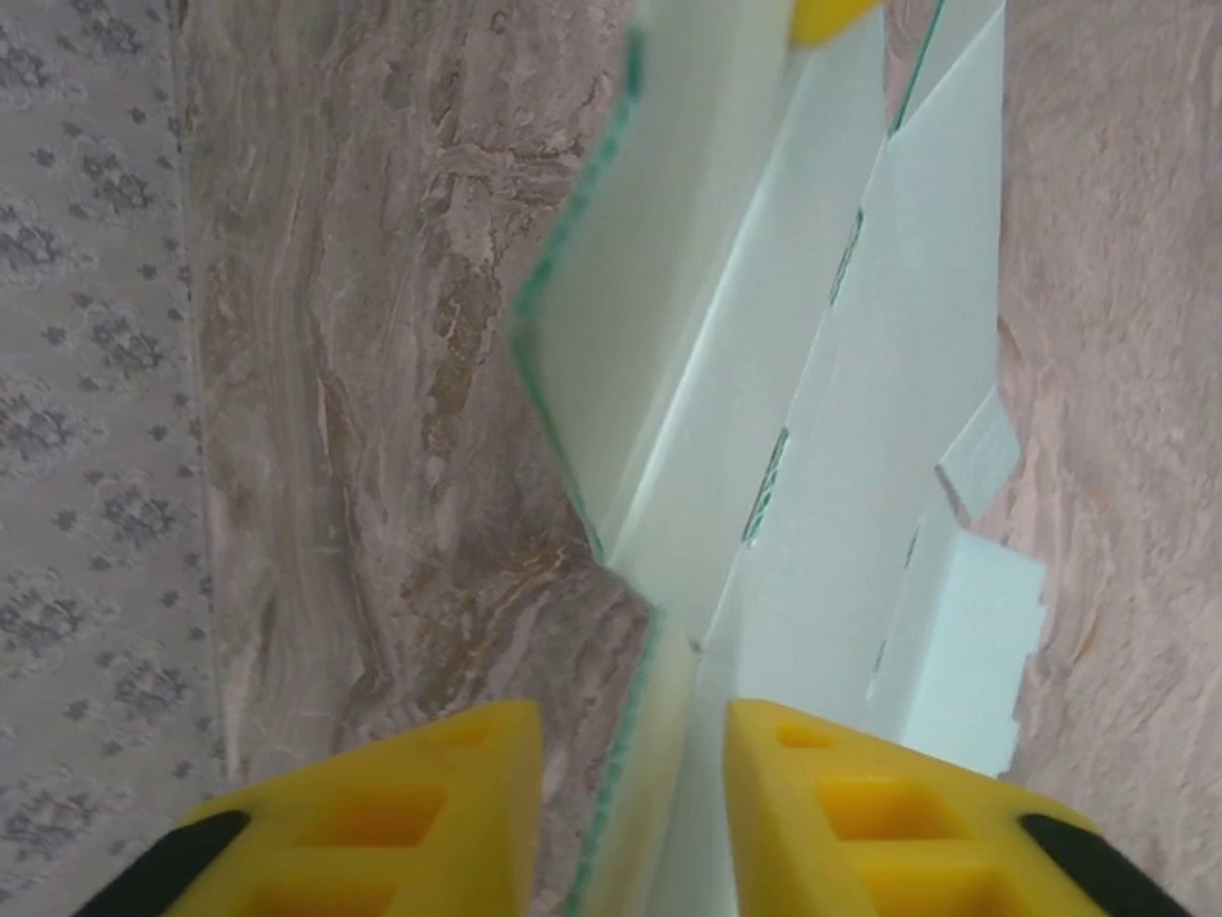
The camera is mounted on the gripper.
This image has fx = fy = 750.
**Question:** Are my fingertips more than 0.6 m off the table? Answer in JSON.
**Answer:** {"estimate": false}

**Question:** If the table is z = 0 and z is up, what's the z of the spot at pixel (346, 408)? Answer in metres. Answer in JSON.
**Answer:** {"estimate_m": 0.00}

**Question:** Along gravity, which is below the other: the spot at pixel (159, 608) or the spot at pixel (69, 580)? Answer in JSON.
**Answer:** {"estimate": "spot at pixel (159, 608)"}

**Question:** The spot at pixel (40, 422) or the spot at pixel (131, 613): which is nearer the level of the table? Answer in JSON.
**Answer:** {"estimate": "spot at pixel (131, 613)"}

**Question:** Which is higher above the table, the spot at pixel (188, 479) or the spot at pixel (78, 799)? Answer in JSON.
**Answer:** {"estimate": "spot at pixel (78, 799)"}

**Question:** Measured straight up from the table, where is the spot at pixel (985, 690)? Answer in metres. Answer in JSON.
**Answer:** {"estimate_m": 0.06}

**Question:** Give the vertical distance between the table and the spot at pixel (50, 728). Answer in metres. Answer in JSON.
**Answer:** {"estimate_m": 0.10}

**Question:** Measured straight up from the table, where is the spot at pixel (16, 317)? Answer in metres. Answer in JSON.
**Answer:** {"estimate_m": 0.10}

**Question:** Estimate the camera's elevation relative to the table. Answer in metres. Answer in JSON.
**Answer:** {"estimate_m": 0.37}

